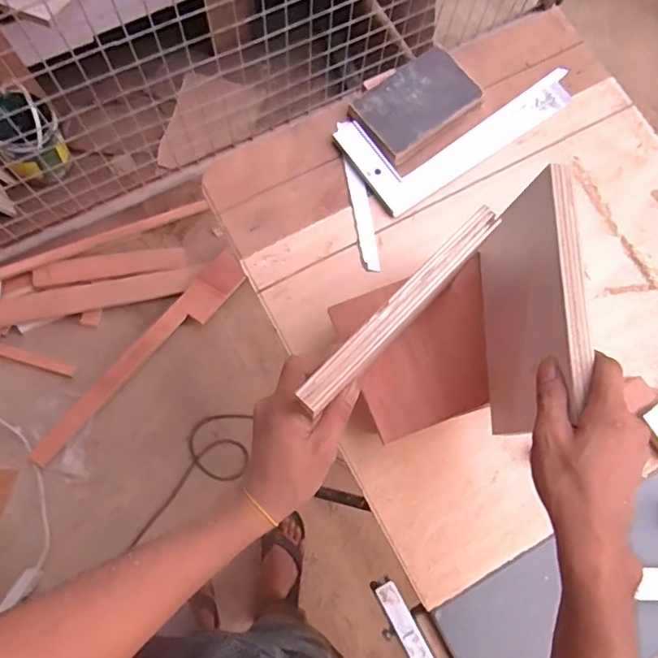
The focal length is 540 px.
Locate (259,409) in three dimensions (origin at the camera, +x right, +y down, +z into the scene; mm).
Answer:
(-59, 68, 453)

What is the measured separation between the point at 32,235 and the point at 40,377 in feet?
1.14

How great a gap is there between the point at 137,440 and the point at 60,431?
18.0cm

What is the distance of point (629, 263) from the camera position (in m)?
0.66

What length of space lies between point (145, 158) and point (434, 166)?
34.23 inches

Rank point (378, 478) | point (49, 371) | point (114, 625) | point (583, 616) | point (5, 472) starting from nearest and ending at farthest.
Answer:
point (583, 616) → point (114, 625) → point (378, 478) → point (5, 472) → point (49, 371)

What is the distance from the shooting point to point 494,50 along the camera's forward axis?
726mm

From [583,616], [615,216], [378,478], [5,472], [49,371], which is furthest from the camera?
[49,371]

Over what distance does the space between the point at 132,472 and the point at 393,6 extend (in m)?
1.29

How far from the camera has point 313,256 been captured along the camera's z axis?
656 millimetres

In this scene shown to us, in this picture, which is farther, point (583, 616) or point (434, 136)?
point (434, 136)

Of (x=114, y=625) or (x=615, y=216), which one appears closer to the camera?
(x=114, y=625)

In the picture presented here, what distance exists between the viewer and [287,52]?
120.2cm

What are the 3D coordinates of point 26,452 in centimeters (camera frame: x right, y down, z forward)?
(-70.6, 28.7, 125.2)

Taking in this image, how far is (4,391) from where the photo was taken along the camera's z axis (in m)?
1.30

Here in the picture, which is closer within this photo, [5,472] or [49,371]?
[5,472]

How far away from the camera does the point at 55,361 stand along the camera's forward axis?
1.36 metres

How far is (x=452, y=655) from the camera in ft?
1.83

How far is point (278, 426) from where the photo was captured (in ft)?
1.40

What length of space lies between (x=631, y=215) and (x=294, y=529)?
38.09 inches

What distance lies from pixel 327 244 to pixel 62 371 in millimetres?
987

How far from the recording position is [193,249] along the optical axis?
5.225ft

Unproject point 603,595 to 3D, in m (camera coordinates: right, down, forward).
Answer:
(0.174, 0.169, 0.340)
